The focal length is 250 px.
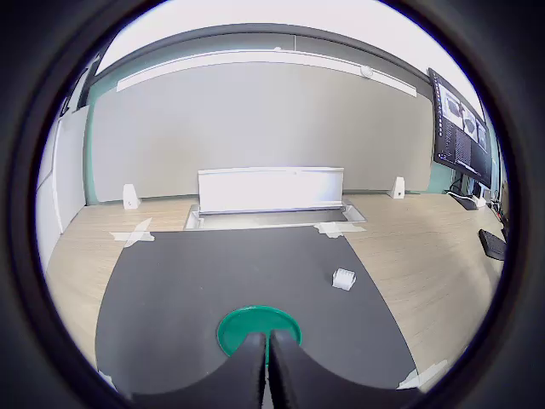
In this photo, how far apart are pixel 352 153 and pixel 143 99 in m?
0.501

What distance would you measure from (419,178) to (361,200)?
22.7cm

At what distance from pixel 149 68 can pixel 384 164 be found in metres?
0.627

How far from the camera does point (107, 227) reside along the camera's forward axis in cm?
39.9

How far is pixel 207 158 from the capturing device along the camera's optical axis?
47.9cm

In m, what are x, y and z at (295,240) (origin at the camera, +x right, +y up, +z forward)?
(0.032, -0.048, 0.393)

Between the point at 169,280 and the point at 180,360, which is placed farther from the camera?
the point at 169,280

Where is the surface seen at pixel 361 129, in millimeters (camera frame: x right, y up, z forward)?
(197, 187, 486)

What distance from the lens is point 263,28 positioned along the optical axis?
0.344 metres

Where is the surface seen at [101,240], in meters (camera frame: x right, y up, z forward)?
(-0.360, -0.061, 0.350)

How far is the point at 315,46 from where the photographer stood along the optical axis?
389mm

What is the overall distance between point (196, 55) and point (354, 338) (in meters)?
0.555

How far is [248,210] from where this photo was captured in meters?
0.521

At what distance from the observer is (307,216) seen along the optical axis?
0.495m

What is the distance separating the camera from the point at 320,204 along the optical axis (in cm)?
53.3

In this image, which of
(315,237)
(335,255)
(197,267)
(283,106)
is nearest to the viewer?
(197,267)

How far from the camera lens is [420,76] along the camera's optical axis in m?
0.413

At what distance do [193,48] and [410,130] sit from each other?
1.886 feet

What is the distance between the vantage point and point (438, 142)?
49.0 cm

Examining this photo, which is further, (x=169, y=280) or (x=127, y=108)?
(x=127, y=108)

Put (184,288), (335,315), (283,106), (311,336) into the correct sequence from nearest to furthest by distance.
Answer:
(311,336) < (335,315) < (184,288) < (283,106)

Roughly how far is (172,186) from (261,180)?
0.661 ft
